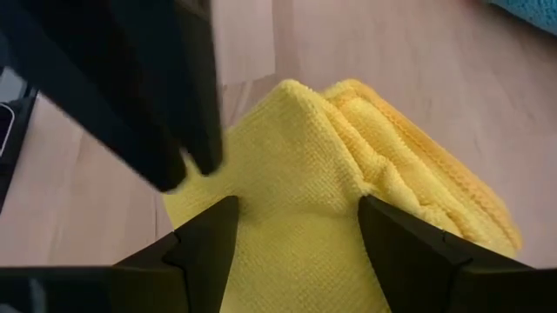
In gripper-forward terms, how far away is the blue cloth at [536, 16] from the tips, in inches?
Looks like 1.6 in.

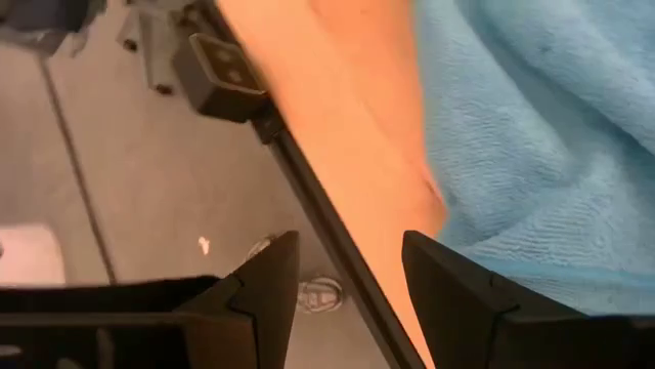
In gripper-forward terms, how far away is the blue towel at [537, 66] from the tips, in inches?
Looks like 2.6 in.

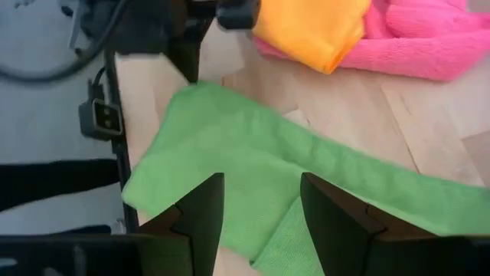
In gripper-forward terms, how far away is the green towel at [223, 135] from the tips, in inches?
Looks like 7.9 in.

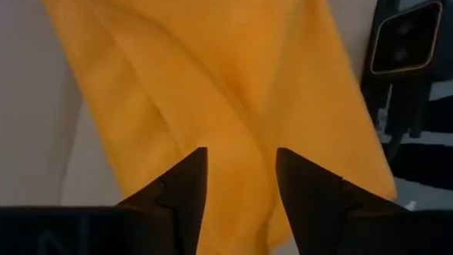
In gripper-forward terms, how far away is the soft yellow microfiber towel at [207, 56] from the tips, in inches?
Looks like 2.8 in.

